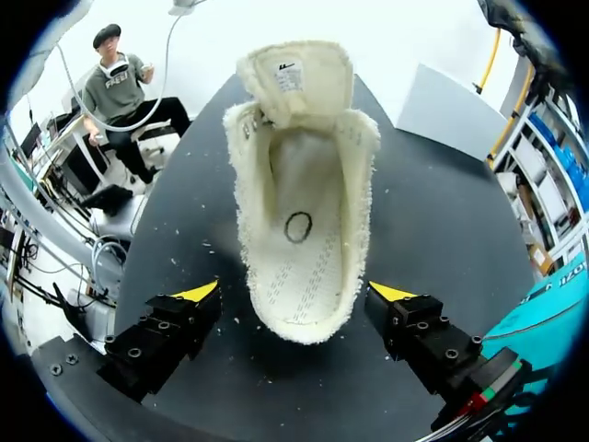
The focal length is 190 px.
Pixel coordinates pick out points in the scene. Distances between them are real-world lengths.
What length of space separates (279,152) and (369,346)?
0.216m

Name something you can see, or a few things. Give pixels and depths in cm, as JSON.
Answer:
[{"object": "shoe", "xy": [303, 218], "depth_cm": 17.2}]

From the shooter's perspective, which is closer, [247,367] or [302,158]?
[247,367]

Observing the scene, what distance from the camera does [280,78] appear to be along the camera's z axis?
5.30 inches

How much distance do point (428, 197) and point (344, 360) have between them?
21.4 centimetres

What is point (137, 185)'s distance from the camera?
114.5 cm

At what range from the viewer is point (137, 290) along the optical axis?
0.431ft

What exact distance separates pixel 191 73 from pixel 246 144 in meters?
1.657

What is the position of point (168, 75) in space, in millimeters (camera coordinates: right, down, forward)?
(-1049, -1181, 1019)

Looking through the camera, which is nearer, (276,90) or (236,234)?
(276,90)

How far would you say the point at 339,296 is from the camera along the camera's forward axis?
0.134 m

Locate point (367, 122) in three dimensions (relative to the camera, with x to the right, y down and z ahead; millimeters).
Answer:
(45, -60, 105)

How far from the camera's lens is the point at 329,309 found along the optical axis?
0.422 feet

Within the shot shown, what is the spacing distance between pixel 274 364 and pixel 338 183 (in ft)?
0.582

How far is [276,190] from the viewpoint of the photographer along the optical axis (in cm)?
18.9

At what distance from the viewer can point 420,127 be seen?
0.941ft

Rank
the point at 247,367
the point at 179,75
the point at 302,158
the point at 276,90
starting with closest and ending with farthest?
the point at 247,367
the point at 276,90
the point at 302,158
the point at 179,75

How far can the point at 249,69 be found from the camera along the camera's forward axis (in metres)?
0.107
